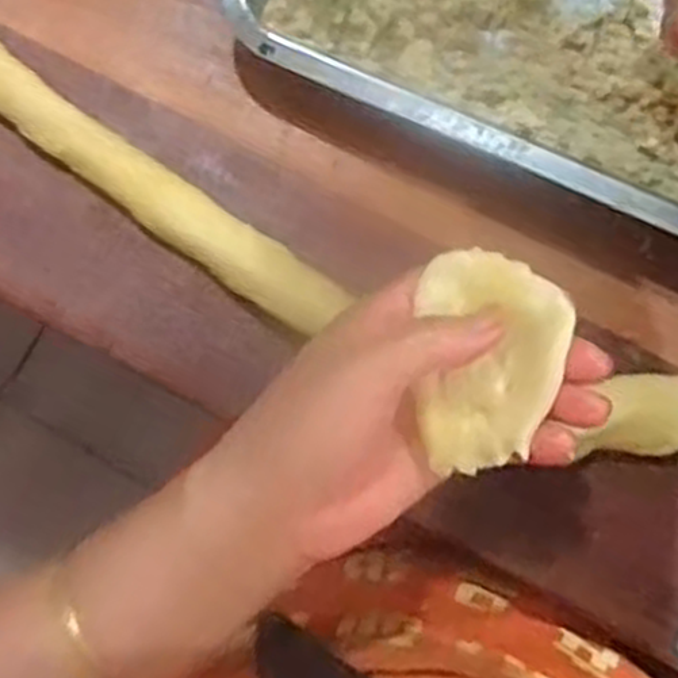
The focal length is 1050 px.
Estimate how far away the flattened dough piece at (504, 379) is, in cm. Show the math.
Edge pixels: (475, 248), (473, 476)
True size ≈ 8.5 cm
Size in pixels = √((475 − 473)² + (476 − 248)²) = 228 px
Distance from the camera = focal length × true size ÷ size in pixels = 1050 × 8.5 ÷ 228 = 39.1 cm
